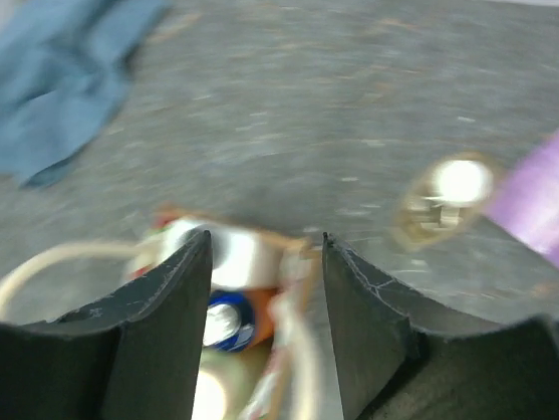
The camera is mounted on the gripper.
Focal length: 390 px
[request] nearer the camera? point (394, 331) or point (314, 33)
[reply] point (394, 331)
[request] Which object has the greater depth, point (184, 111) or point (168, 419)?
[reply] point (184, 111)
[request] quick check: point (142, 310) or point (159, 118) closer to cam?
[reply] point (142, 310)
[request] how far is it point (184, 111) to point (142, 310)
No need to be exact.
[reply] 0.49 m
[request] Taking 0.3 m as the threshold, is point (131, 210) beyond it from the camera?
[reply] yes
